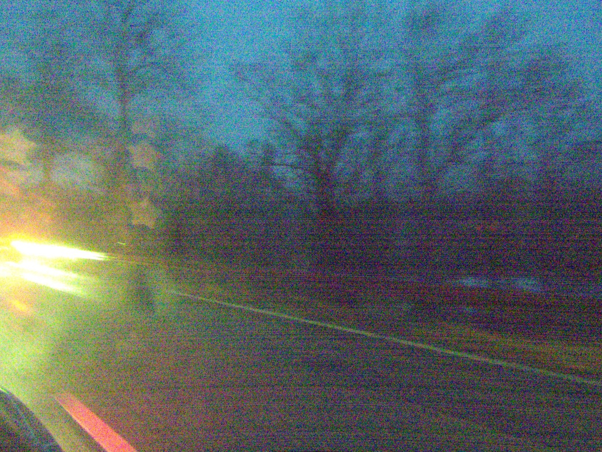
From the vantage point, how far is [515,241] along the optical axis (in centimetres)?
3013

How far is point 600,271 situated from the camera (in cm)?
2621

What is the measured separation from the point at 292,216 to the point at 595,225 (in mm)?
24355

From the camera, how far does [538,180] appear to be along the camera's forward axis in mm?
34302

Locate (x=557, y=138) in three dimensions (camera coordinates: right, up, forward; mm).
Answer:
(23254, 7728, 33046)

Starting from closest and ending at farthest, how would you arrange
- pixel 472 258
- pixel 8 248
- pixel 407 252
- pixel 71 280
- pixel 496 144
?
pixel 71 280 < pixel 8 248 < pixel 496 144 < pixel 472 258 < pixel 407 252

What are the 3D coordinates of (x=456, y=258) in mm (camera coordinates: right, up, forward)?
(15384, -3094, 36505)

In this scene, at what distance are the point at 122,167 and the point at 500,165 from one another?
27.7 metres

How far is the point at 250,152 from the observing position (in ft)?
126

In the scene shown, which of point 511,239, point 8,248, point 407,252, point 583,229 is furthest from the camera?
point 407,252

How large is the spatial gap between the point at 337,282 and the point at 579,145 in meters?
24.1

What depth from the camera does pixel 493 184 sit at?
3181 centimetres

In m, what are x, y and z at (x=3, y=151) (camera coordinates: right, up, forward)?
(-38.37, 9.28, 50.19)

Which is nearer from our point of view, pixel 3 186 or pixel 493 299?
pixel 493 299

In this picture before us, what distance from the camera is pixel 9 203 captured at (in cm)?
5017

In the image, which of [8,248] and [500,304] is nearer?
[8,248]

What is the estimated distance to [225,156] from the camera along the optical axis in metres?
57.0

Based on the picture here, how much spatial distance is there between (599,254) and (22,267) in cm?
3455

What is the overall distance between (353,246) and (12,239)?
2747cm

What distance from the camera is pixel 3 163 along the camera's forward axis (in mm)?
51017

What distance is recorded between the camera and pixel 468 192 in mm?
35578

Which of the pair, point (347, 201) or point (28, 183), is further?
point (28, 183)

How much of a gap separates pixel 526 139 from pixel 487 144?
6481 millimetres
